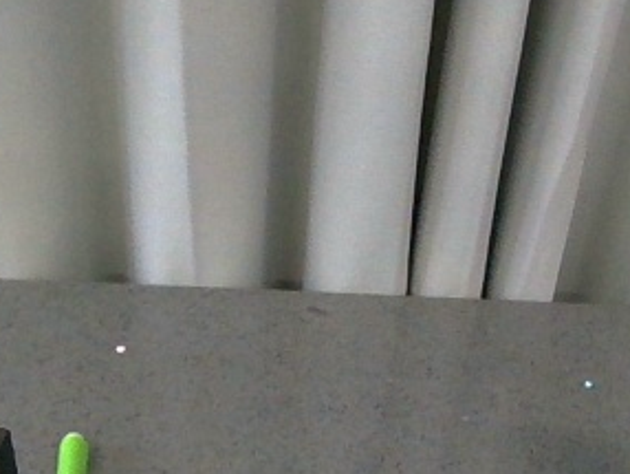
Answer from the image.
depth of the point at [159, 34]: 0.567 meters
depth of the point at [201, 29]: 0.560 meters
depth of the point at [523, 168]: 0.625 meters
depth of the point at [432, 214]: 0.640 meters
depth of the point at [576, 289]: 0.711 meters
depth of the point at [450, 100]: 0.593 meters
